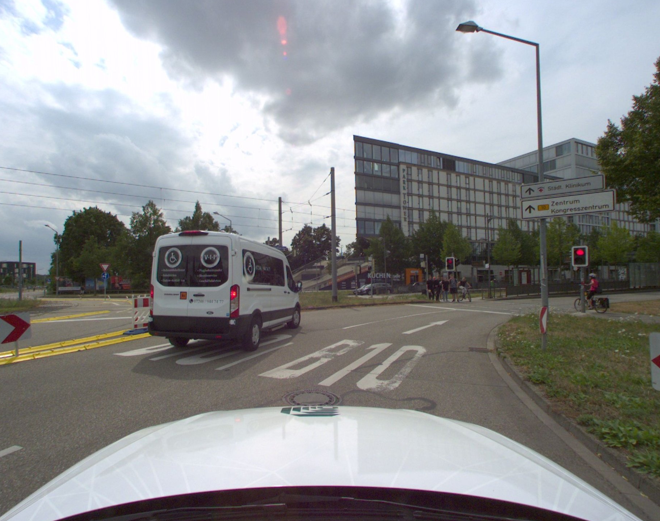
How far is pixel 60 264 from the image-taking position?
204 ft

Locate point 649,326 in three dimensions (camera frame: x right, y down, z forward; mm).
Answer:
(9924, 2057, 11656)

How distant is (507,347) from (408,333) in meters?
3.35

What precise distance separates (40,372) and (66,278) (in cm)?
7075

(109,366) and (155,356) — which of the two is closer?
(109,366)

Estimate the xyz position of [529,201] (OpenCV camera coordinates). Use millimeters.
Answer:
(6772, -1957, 12634)

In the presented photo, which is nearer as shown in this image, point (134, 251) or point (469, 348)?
point (469, 348)

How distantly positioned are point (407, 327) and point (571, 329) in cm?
451

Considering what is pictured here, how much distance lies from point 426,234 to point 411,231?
4916mm

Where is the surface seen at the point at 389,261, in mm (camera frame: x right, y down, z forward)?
(8688, 186, 53411)

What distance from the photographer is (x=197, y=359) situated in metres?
6.64

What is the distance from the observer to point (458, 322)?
1342cm

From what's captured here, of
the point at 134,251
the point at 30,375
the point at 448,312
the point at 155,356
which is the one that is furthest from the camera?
the point at 134,251

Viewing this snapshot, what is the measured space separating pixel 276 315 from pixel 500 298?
74.1 feet

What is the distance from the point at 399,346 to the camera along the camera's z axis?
846 cm

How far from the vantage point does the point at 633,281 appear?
38.7 meters

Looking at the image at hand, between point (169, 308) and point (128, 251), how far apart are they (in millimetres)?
44220

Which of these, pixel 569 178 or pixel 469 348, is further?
pixel 569 178

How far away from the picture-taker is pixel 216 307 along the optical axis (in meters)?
6.44

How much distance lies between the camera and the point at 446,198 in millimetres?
79025

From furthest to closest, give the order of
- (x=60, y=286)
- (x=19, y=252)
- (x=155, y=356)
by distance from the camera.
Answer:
(x=60, y=286), (x=19, y=252), (x=155, y=356)

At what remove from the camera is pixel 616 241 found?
3876 centimetres

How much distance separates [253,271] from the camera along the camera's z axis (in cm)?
758
